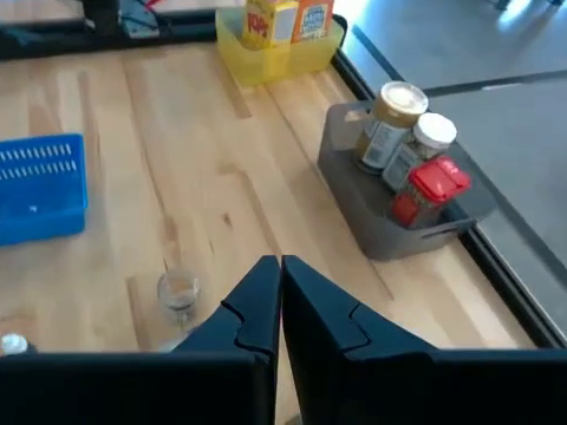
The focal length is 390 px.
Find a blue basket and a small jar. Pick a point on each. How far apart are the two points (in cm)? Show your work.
Blue basket: at (23, 172), depth ≈ 45.3 cm
Small jar: at (432, 136), depth ≈ 42.9 cm
Difference in the image plane ≈ 47.6 cm
Depth difference = 45.3 − 42.9 = 2.4 cm
Straight-line distance = √(difference in the image plane² + depth difference²) = √(47.6² + 2.4²) = 47.7 cm
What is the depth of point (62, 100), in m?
0.551
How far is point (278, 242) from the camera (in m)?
0.455
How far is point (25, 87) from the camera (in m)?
0.559
